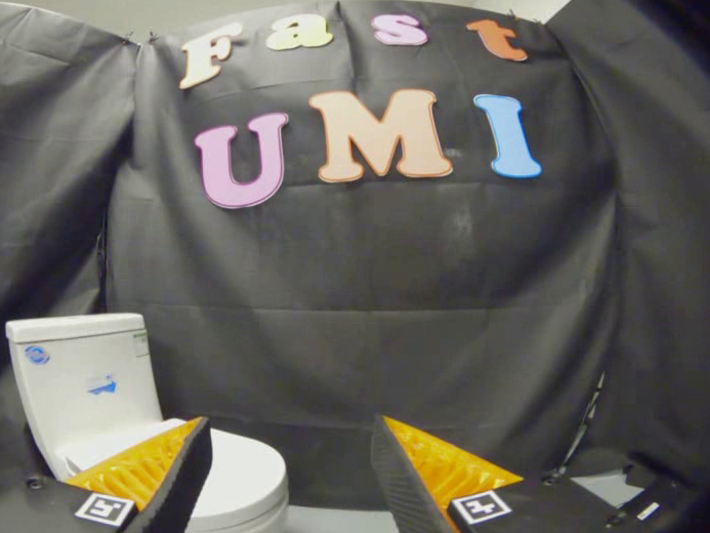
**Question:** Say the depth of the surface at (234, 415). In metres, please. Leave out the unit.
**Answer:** 0.825

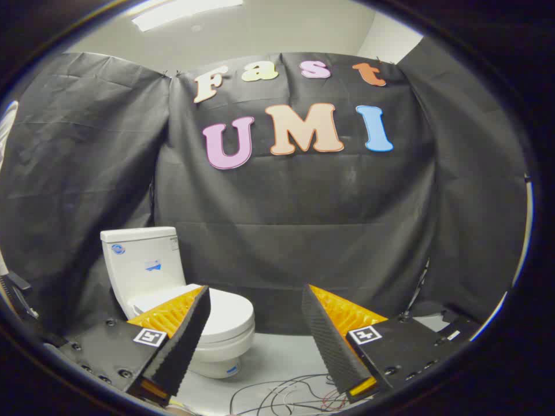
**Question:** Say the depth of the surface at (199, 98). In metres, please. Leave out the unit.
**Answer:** 0.922

